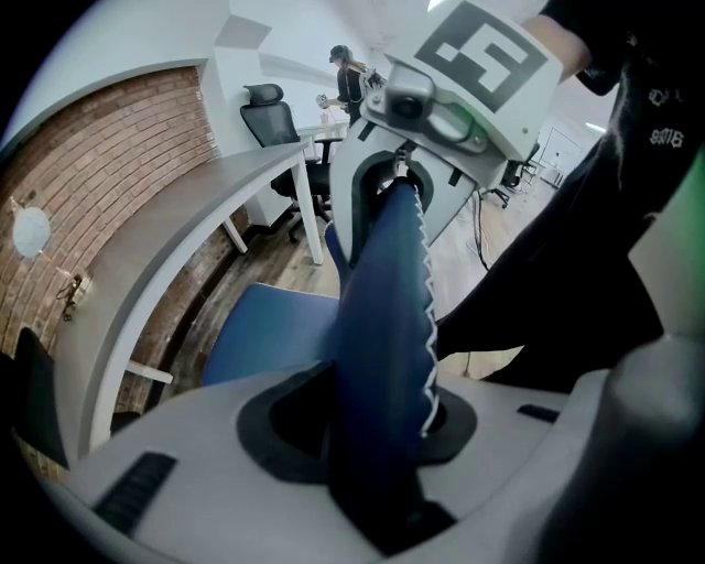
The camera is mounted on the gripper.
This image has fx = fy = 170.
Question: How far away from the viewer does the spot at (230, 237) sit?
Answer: About 108.1 centimetres

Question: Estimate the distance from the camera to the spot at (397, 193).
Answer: About 10.9 centimetres

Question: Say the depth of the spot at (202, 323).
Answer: About 85.1 centimetres

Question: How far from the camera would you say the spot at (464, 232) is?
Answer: About 131.9 centimetres

